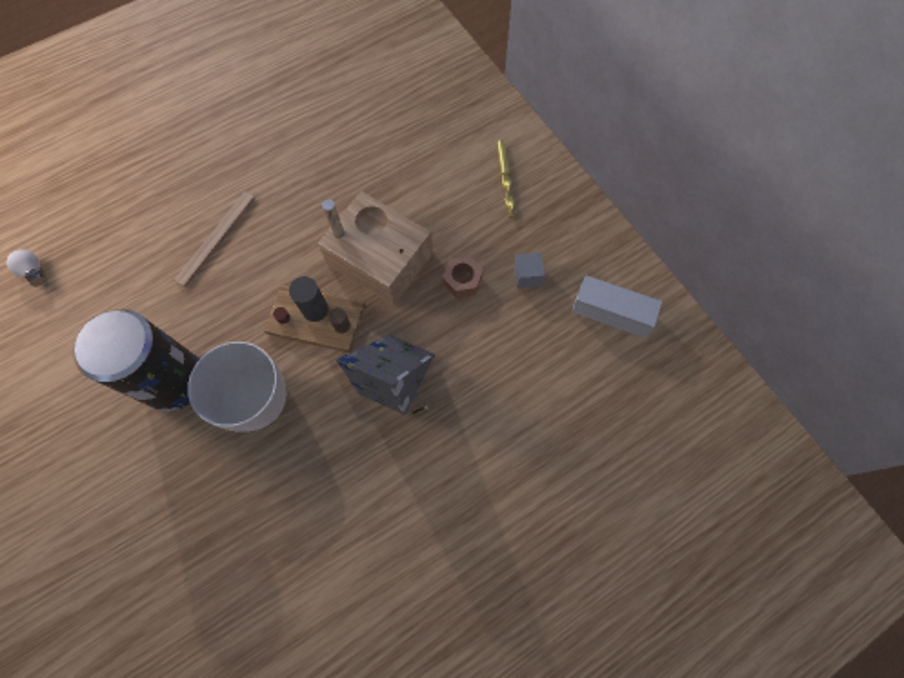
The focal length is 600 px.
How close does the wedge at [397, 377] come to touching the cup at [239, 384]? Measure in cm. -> Around 6.6 cm.
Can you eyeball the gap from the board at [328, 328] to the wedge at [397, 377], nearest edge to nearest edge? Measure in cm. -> Around 2.8 cm.
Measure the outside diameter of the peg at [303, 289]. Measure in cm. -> Around 2.8 cm.
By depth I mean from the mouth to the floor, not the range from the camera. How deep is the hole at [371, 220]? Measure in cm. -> Around 1.1 cm.
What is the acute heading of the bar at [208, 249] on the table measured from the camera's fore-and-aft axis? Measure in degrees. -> Around 31°.
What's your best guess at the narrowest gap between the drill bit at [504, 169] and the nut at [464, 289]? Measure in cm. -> Around 7.2 cm.
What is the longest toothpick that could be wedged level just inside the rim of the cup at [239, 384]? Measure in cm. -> Around 7.8 cm.
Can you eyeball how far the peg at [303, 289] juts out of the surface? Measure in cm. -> Around 5.3 cm.
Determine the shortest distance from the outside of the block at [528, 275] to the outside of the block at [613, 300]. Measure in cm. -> Around 4.0 cm.
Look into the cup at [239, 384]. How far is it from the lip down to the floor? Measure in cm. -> Around 5.7 cm.
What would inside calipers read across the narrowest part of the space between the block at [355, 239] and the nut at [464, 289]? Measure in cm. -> Around 2.5 cm.
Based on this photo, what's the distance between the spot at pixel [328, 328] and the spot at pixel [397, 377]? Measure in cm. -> Around 14.6 cm.
